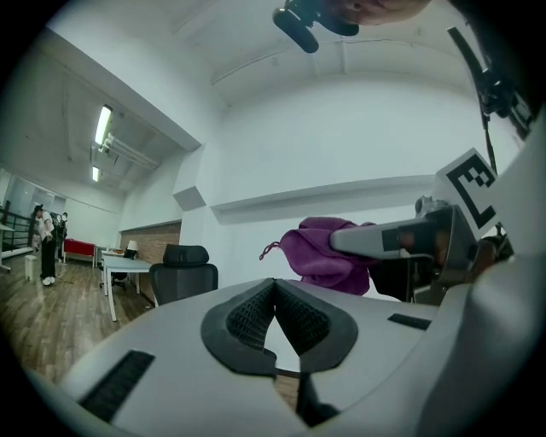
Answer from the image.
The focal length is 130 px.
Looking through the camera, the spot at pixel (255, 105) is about 135.8cm away.
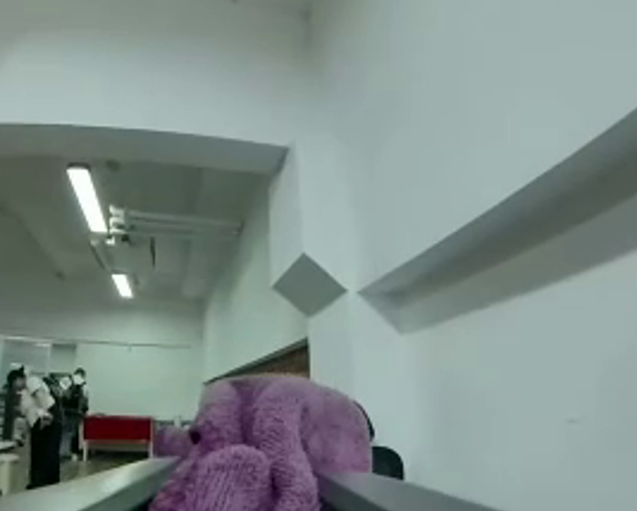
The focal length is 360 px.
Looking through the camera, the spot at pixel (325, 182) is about 140.5cm away.
